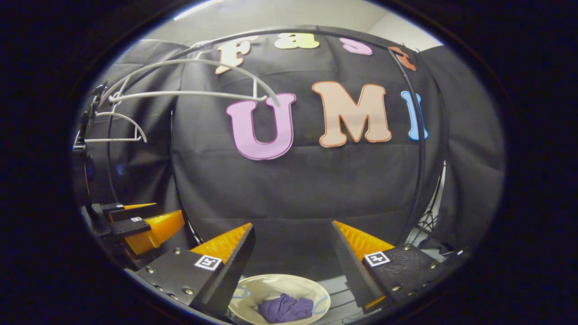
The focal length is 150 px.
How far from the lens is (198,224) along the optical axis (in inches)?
21.66

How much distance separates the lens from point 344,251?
9.2 centimetres

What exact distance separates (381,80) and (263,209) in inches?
35.85

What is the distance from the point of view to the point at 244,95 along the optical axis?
0.545 meters

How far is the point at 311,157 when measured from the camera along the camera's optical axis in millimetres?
557

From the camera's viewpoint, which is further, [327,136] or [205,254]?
[327,136]

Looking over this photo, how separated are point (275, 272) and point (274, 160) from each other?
74.8cm

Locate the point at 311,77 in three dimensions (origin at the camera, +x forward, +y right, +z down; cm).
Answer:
(50.3, 9.3, -43.2)

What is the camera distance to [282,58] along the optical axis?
504mm

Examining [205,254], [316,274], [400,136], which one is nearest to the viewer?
[205,254]

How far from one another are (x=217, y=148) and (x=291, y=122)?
337mm

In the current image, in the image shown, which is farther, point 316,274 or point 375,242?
point 316,274

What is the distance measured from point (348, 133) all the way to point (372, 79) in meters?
0.368

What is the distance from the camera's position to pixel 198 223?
54.8 centimetres

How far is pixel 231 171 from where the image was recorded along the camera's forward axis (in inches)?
22.94

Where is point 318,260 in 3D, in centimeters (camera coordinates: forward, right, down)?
(59.9, 15.0, 56.6)

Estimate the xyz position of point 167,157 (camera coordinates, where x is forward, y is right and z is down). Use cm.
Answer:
(51.0, -59.2, -4.6)

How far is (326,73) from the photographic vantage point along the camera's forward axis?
1.626ft

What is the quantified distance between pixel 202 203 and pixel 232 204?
0.492 ft

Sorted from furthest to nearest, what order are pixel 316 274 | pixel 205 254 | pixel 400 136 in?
pixel 316 274, pixel 400 136, pixel 205 254

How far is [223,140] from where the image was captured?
1.849 ft

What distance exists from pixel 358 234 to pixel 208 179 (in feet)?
2.029
